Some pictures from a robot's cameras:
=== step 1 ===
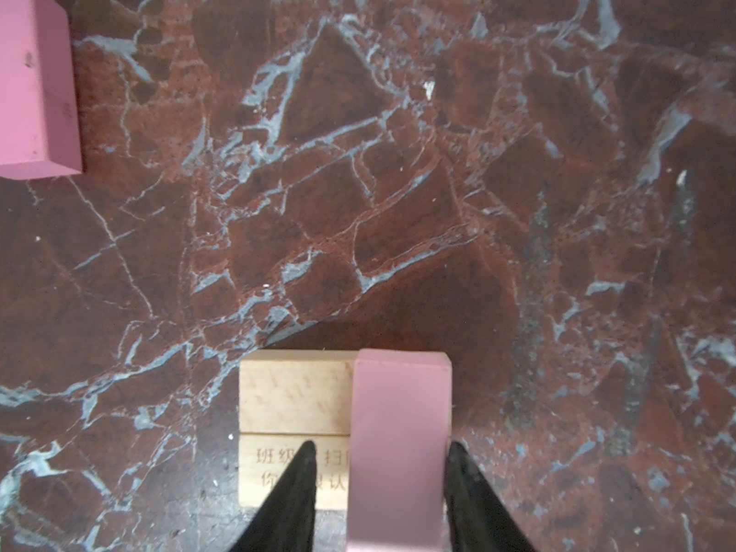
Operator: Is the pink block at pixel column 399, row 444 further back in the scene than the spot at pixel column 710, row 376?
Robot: no
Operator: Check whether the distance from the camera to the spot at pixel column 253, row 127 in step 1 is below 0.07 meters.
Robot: no
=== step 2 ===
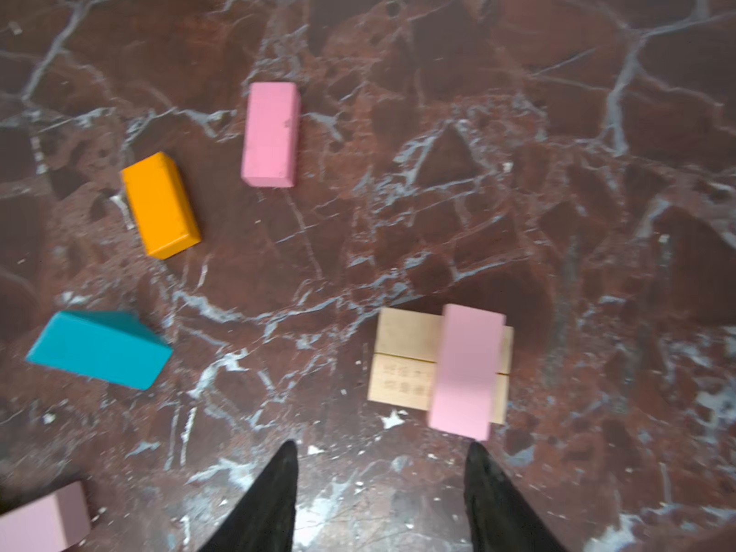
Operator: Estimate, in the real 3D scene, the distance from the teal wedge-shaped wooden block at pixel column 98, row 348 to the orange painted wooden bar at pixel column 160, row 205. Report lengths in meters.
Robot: 0.09
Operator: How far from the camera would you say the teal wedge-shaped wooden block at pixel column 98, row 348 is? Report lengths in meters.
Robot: 0.18
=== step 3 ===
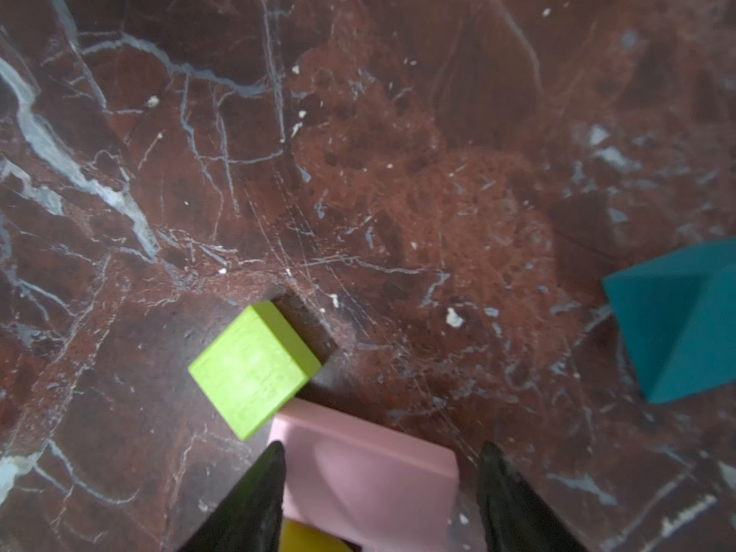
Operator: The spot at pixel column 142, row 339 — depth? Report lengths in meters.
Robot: 0.13
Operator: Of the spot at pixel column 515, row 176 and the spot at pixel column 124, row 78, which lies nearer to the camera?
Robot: spot at pixel column 515, row 176
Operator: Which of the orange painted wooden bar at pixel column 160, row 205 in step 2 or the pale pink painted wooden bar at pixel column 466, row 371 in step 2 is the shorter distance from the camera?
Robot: pale pink painted wooden bar
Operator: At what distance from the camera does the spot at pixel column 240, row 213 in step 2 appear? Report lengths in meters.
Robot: 0.21
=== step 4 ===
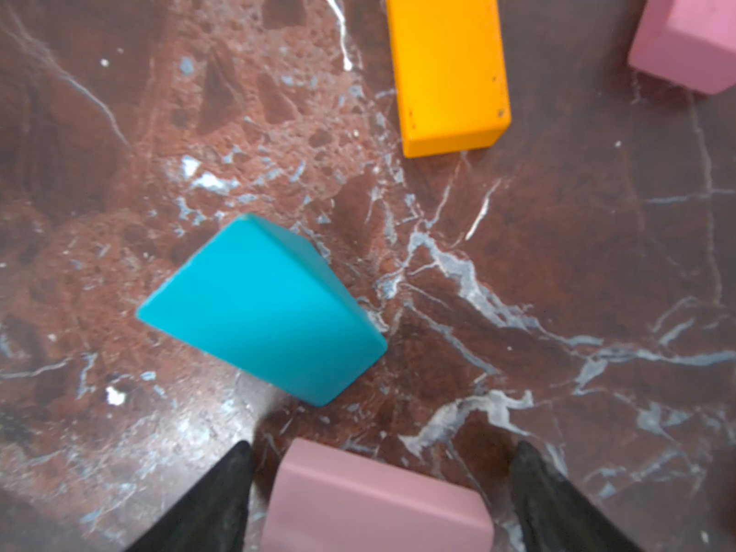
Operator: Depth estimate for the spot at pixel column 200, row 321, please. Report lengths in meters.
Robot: 0.07
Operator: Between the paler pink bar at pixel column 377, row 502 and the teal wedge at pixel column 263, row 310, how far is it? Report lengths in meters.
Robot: 0.06
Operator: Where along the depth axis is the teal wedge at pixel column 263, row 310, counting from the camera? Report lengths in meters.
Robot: 0.07
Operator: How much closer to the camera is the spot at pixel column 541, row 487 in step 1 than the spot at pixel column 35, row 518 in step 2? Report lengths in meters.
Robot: 0.06
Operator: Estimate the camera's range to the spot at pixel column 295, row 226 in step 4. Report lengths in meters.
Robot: 0.10
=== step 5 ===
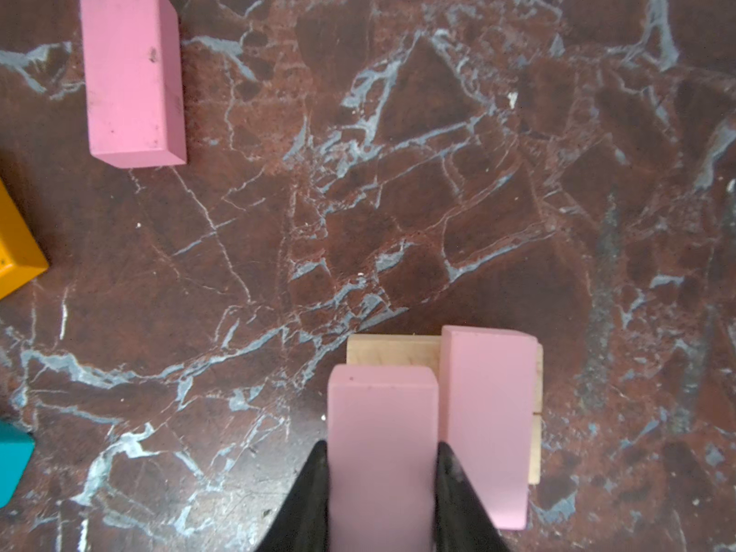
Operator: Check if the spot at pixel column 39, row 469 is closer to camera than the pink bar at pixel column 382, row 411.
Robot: no
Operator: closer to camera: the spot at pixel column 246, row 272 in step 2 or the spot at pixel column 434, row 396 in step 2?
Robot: spot at pixel column 434, row 396 in step 2
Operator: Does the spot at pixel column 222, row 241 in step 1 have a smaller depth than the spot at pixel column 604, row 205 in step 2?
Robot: yes
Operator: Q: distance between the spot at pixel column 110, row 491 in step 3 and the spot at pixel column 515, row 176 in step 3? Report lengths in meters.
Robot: 0.19
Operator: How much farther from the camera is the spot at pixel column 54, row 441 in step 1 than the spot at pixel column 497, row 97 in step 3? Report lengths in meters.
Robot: 0.03
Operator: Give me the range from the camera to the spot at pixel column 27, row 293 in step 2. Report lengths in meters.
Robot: 0.22
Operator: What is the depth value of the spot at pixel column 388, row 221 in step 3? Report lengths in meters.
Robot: 0.11
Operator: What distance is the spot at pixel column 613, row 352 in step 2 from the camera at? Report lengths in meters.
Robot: 0.18
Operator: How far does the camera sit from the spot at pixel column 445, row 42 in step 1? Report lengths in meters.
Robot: 0.12
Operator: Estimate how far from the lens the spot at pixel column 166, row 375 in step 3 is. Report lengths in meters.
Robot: 0.12
